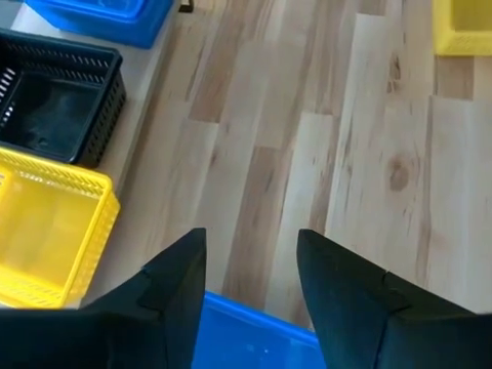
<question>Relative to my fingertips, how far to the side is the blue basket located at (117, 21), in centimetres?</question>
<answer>12.1 centimetres to the left.</answer>
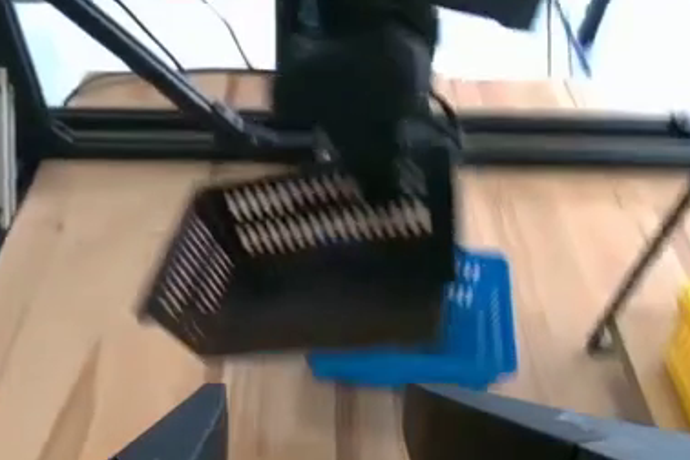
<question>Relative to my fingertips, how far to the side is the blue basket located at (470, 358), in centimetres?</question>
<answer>14.3 centimetres to the right.</answer>
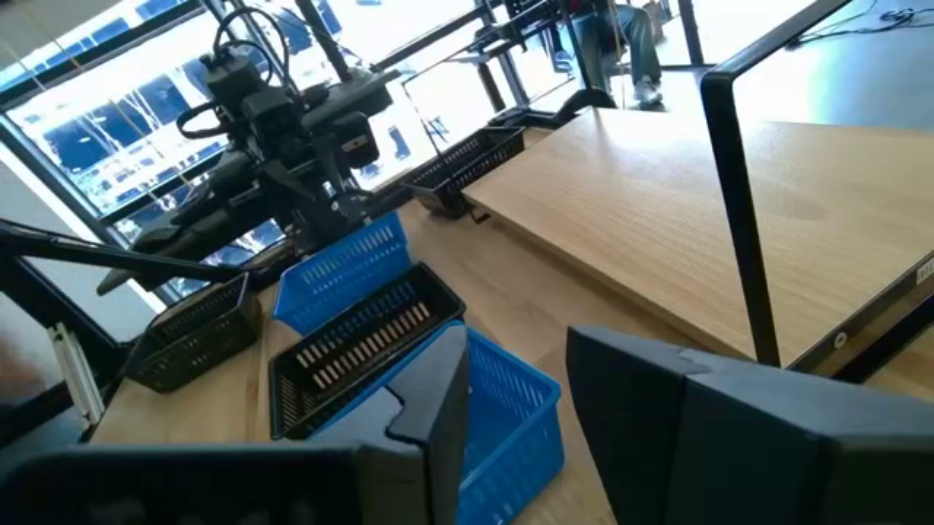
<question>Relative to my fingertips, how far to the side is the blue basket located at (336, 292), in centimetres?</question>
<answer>15.3 centimetres to the left.</answer>
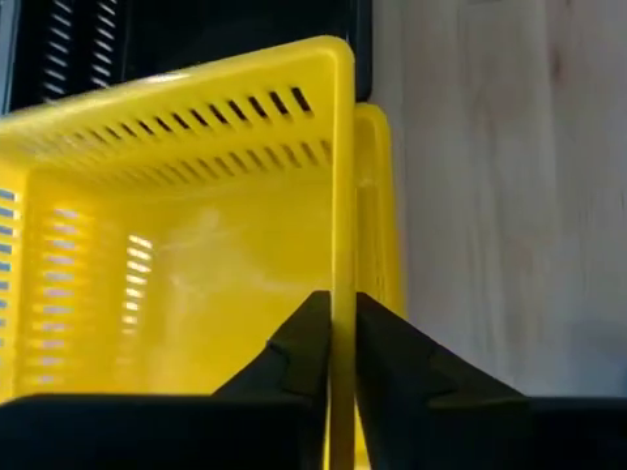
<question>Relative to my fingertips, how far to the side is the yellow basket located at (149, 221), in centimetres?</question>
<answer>8.5 centimetres to the left.</answer>
